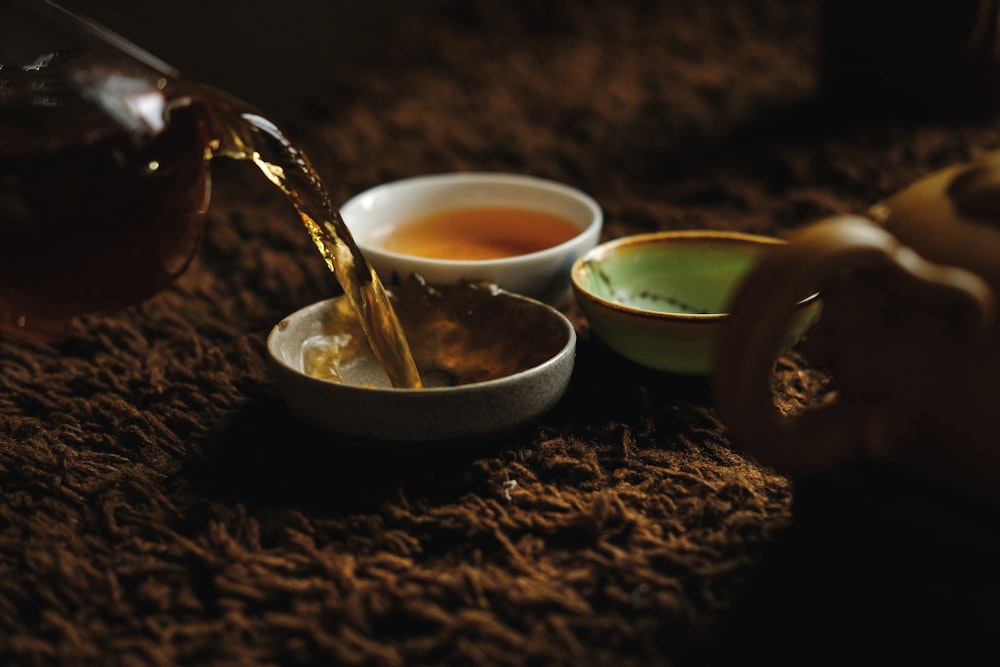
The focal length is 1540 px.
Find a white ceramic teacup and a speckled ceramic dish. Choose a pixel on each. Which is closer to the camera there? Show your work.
White ceramic teacup: at (476, 194), depth ~ 45.2 cm
Speckled ceramic dish: at (450, 355), depth ~ 38.3 cm
Depths: 38.3 < 45.2
Closer: speckled ceramic dish
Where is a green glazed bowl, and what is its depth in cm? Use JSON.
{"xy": [670, 294], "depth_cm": 41.1}
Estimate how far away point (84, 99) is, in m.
0.335
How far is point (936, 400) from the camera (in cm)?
29.3
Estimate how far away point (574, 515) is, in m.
0.331
